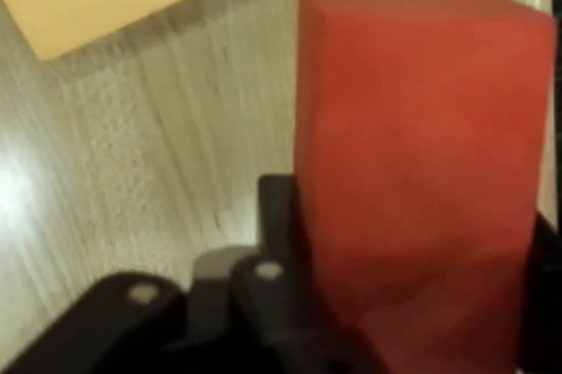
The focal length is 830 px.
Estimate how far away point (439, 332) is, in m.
0.142
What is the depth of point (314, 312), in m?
0.114
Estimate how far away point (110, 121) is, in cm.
26.6
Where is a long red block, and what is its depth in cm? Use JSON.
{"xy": [427, 63], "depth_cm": 13.0}
